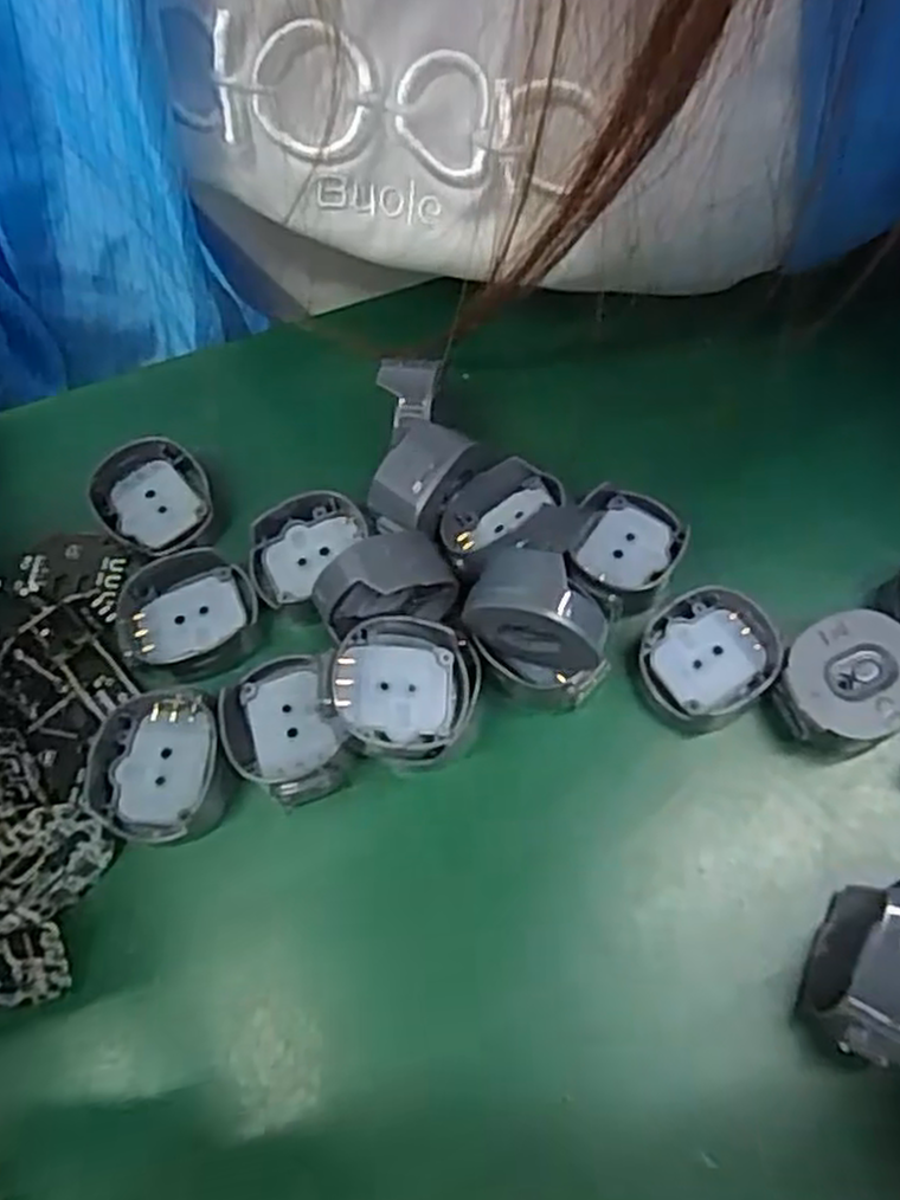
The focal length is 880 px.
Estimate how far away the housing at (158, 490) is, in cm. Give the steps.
Opposite edges: (88, 495), (212, 495)
Physical size ≈ 2.9 cm
Size in pixels = 212 − 88 = 124 px
Distance from the camera = focal length × physical size ÷ size in pixels = 880 × 2.9 ÷ 124 = 20.6 cm
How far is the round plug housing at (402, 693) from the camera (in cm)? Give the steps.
Opposite edges: (325, 684), (481, 684)
Physical size ≈ 3.1 cm
Size in pixels = 481 − 325 = 156 px
Distance from the camera = focal length × physical size ÷ size in pixels = 880 × 3.1 ÷ 156 = 17.5 cm
